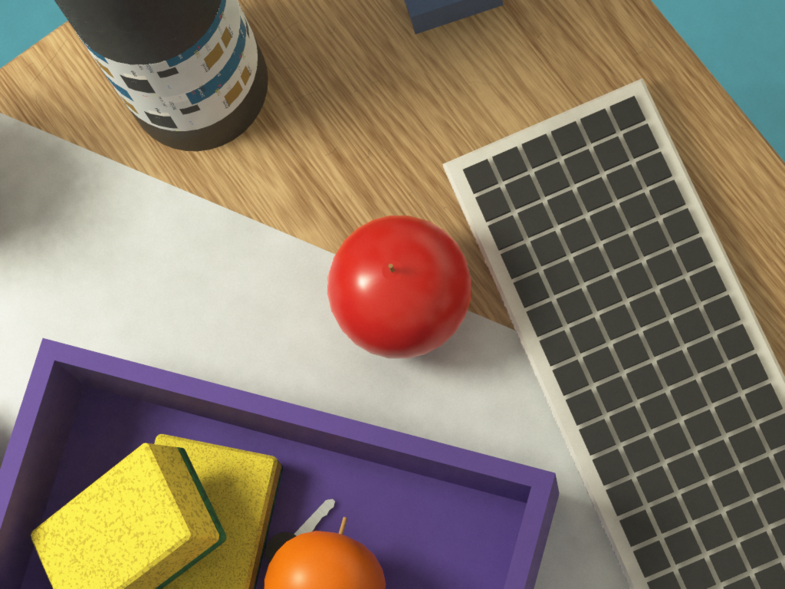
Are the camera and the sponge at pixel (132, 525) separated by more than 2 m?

No.

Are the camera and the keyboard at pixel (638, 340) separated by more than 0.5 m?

Yes.

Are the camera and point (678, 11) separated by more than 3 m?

No.

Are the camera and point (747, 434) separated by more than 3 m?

No.

